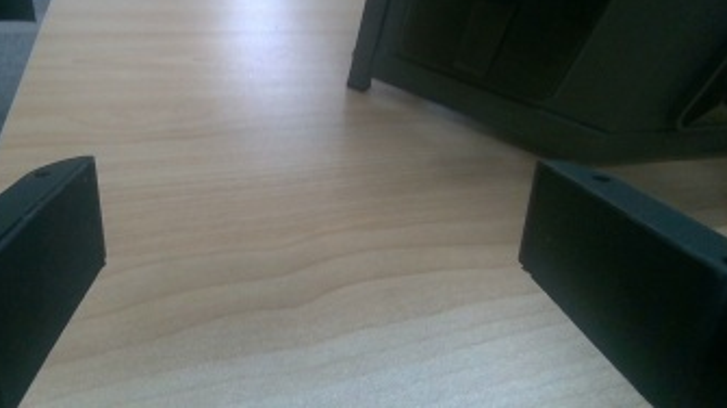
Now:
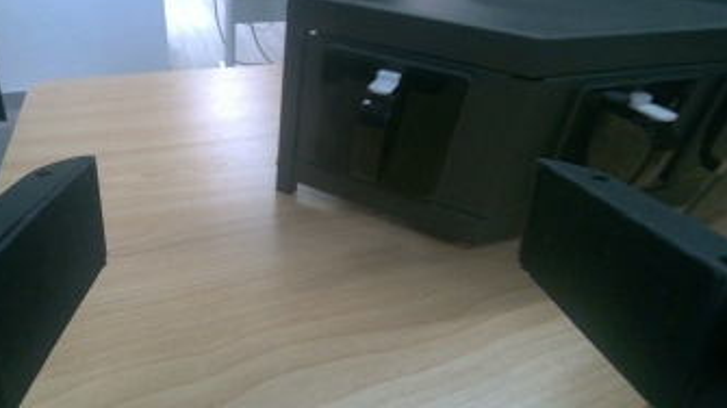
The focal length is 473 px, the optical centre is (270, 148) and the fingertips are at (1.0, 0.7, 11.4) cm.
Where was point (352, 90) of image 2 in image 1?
out of view
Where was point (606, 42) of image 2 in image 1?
out of view
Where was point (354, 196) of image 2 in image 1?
[443, 97]
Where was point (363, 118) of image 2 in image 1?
out of view
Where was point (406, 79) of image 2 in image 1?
out of view
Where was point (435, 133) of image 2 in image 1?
[571, 18]
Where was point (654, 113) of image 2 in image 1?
out of view
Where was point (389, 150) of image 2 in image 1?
[507, 38]
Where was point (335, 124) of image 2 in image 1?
[440, 2]
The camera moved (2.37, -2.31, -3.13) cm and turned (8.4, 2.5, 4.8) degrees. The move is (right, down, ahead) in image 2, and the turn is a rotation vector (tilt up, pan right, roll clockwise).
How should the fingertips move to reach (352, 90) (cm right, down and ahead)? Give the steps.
Match in image 1: out of view, so can't triangulate
Depth by eye ≈ 21.2 cm
Right of the camera = (x - centre x) × depth / focal length = (352 - 270) × 21.2 / 473 = 3.7 cm
Down from the camera = (y - centre y) × depth / focal length = (90 - 148) × 21.2 / 473 = -2.6 cm
From the fingertips = (right, down, depth) - fingertips = (3.7, -2.6, 21.2) - (1.0, 0.7, 11.4) = (2.7, -3.3, 9.8) cm
Between the fingers? no
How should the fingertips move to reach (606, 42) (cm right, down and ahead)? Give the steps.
Match in image 1: out of view, so can't triangulate
Depth by eye ≈ 18.3 cm
Right of the camera = (x - centre x) × depth / focal length = (606 - 270) × 18.3 / 473 = 13.0 cm
Down from the camera = (y - centre y) × depth / focal length = (42 - 148) × 18.3 / 473 = -4.1 cm
From the fingertips = (right, down, depth) - fingertips = (13.0, -4.1, 18.3) - (1.0, 0.7, 11.4) = (12.0, -4.8, 6.9) cm
Between the fingers? no
